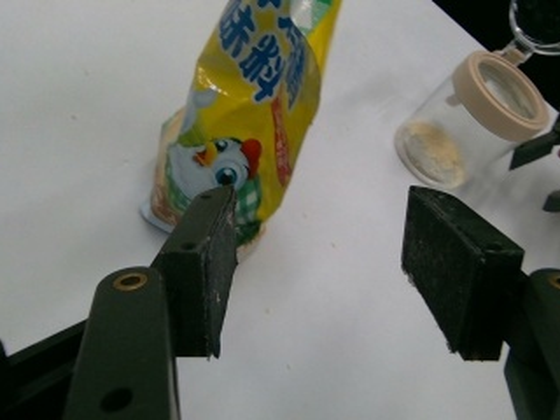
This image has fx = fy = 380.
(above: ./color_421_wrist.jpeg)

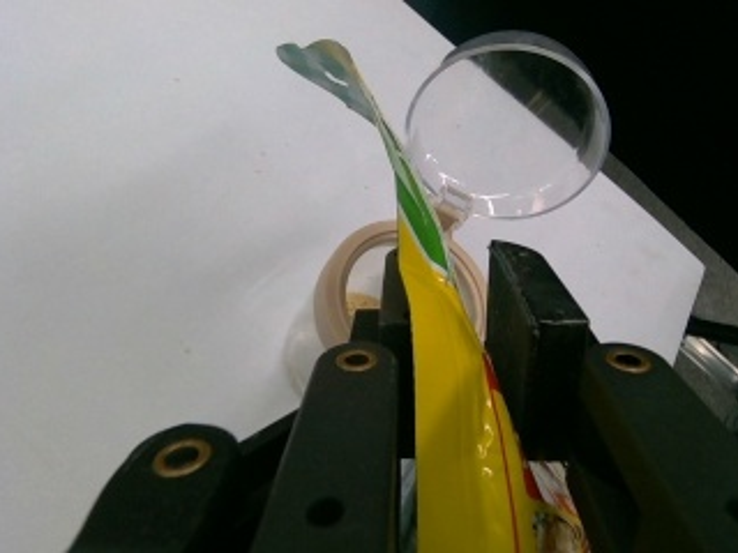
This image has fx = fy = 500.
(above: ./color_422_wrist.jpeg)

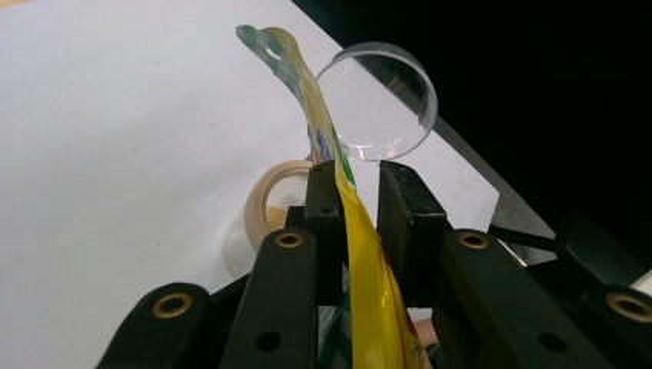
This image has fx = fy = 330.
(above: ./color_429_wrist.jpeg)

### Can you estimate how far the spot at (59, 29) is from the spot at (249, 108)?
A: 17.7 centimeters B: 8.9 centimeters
A

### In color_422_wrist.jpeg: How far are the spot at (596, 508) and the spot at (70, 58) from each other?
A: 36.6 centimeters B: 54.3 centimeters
A

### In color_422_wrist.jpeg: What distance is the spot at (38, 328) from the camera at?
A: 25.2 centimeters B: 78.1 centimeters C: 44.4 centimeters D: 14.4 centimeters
A

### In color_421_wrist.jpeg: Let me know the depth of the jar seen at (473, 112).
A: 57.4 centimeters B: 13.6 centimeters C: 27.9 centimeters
C

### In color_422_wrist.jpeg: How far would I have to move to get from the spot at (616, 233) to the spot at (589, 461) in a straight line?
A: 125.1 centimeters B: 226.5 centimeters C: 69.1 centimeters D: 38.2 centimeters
D

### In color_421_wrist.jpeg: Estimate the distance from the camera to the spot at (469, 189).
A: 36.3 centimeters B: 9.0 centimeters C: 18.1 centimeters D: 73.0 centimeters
A

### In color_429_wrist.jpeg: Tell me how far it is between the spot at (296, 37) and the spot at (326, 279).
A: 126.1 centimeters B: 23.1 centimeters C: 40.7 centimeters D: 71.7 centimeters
C

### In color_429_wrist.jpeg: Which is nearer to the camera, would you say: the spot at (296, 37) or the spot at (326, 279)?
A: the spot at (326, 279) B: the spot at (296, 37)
A

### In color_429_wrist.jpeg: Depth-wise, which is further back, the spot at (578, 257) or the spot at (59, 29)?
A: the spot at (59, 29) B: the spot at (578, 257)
B

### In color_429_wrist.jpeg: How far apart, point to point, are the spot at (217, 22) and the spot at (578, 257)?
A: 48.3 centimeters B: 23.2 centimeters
A

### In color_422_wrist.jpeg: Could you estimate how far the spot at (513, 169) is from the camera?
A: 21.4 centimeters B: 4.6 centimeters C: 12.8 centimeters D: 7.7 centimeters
A

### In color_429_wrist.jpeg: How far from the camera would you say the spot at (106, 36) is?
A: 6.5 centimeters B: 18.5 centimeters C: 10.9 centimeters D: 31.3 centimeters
D

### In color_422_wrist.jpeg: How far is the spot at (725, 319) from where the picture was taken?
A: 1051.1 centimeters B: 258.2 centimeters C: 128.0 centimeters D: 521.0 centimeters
C

